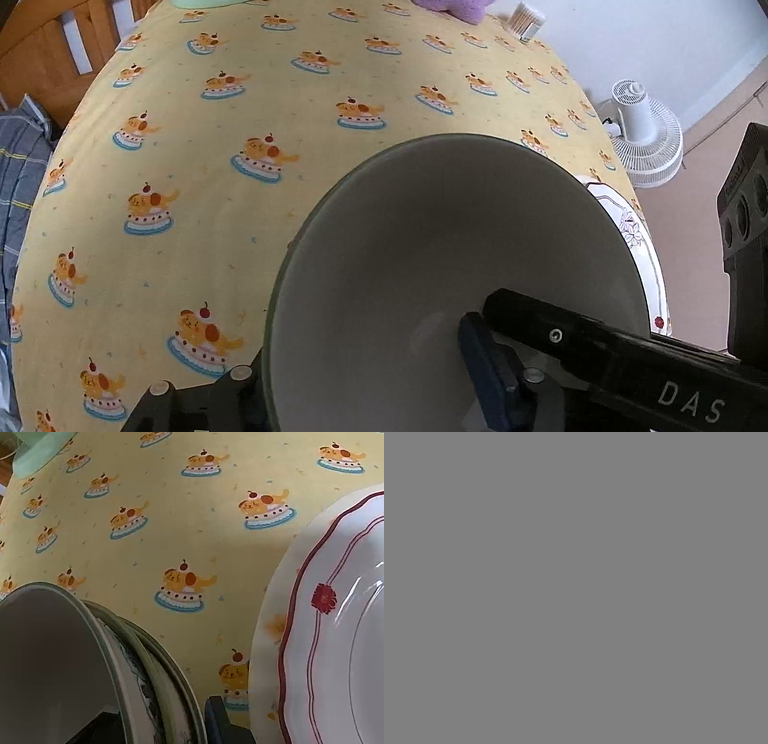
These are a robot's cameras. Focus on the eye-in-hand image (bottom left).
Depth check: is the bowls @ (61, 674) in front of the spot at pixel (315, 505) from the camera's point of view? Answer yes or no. yes
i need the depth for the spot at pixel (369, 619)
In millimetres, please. Its depth is about 112 millimetres.
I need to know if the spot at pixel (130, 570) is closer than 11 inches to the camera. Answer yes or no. yes
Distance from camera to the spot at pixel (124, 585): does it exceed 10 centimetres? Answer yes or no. yes
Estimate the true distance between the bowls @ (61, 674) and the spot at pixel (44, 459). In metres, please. Best guess: 0.384 metres.
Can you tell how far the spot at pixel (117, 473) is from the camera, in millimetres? Its depth is about 268 millimetres.
